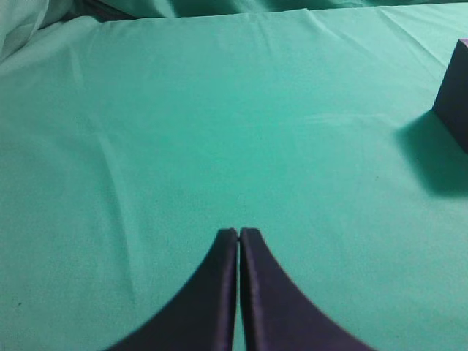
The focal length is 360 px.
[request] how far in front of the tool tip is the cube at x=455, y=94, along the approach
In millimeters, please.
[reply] 255 millimeters
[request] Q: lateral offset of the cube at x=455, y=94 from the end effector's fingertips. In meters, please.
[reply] 0.21 meters right
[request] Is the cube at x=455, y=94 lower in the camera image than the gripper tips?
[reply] no
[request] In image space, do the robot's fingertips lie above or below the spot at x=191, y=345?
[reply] above
